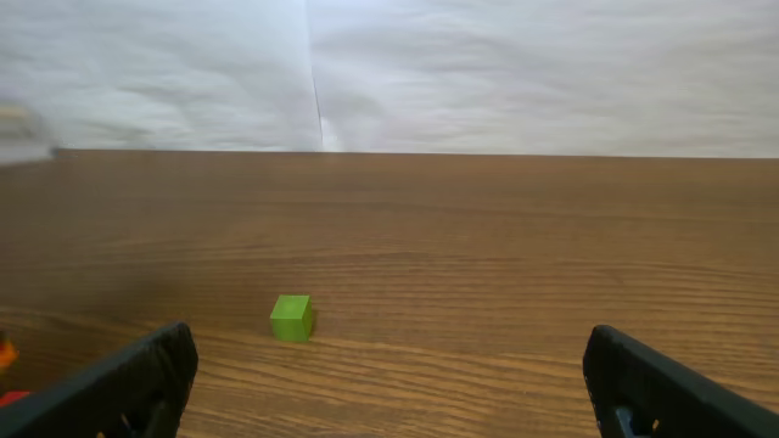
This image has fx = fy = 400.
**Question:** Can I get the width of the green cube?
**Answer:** 0.033 m

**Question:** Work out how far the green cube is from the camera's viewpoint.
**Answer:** 0.321 m

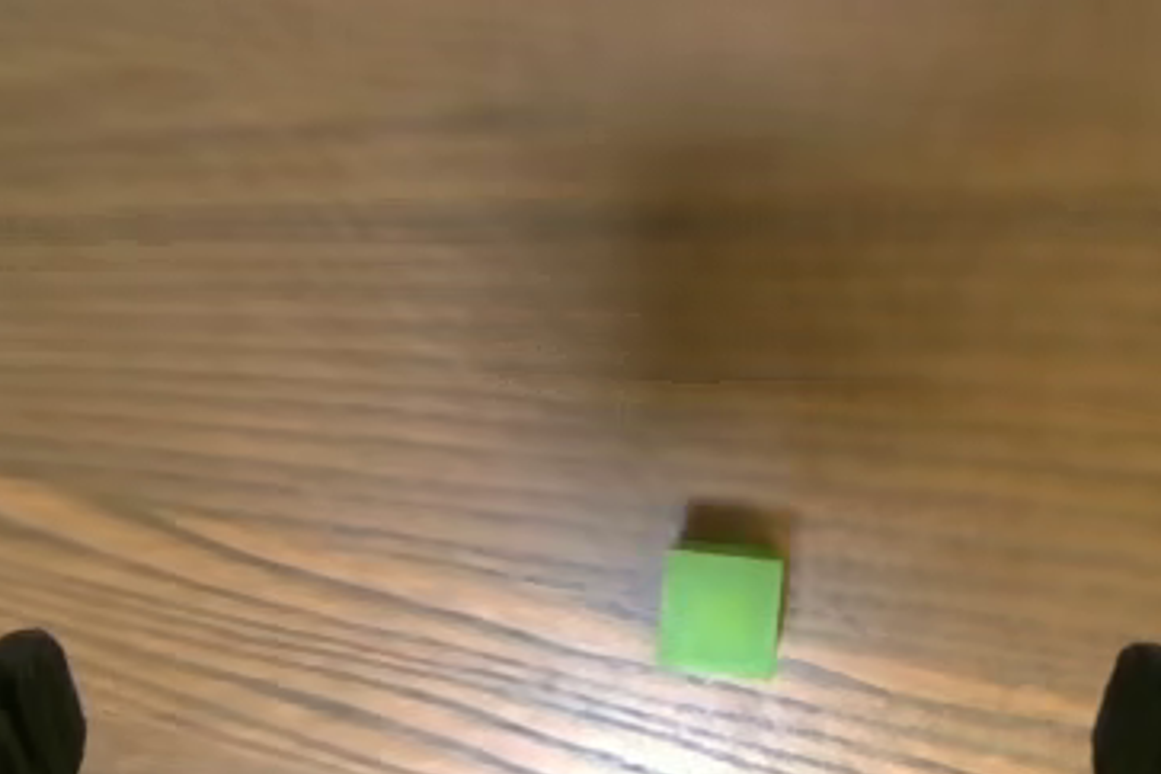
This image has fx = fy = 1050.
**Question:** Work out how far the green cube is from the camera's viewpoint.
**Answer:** 0.241 m

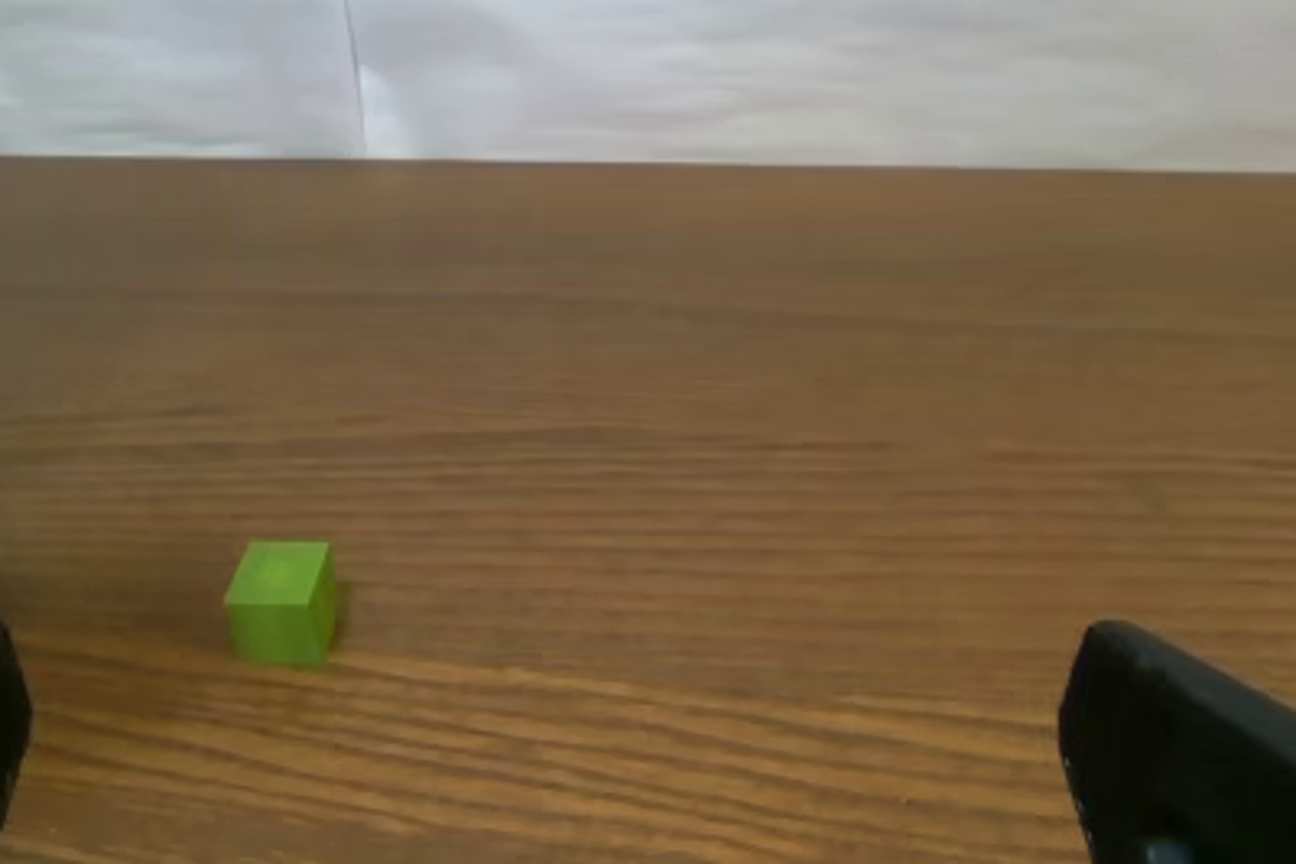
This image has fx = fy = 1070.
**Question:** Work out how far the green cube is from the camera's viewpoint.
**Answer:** 0.319 m

